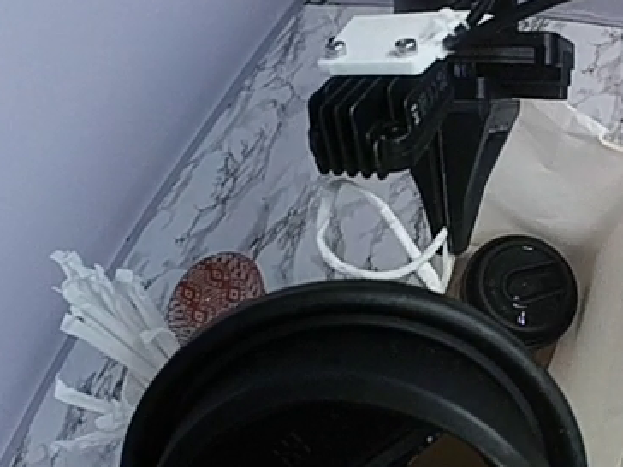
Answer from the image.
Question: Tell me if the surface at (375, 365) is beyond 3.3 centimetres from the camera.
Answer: yes

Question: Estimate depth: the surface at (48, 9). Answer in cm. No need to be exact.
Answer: around 63 centimetres

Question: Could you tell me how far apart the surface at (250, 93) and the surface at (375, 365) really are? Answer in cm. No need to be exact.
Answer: around 82 centimetres

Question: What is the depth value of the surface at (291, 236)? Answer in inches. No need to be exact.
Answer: around 27 inches

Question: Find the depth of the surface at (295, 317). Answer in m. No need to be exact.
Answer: around 0.09 metres

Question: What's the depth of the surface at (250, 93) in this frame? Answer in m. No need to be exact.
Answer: around 0.86 metres

